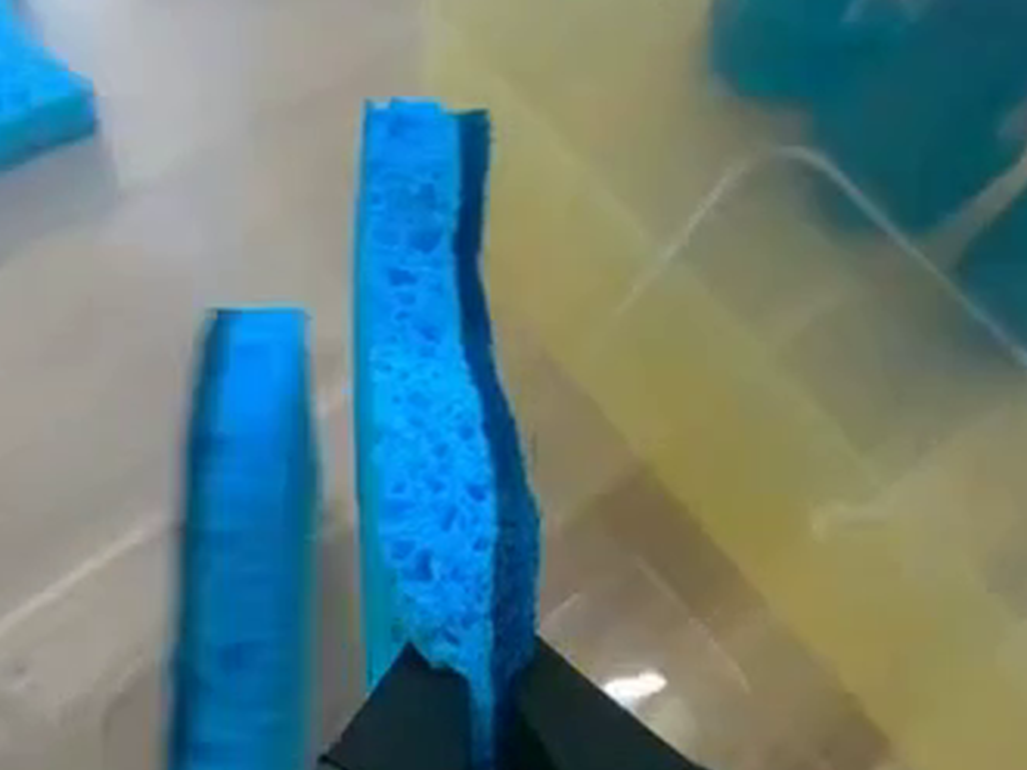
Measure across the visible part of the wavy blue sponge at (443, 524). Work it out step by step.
Real span ~ 1.9 cm
Opposite edges: (362, 528), (539, 520)
Span in pixels = sqrt((539 - 362)**2 + (528 - 520)**2) = 177 px
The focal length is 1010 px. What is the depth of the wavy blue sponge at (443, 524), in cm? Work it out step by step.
Depth = focal length * real span / span in pixels = 1010 * 1.9 / 177 = 10.8 cm
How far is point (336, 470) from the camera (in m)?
0.239
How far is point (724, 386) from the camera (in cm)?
25.9
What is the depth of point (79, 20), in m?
0.273
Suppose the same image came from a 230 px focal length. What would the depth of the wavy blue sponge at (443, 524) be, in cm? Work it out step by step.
Depth = focal length * real span / span in pixels = 230 * 1.9 / 177 = 2.5 cm
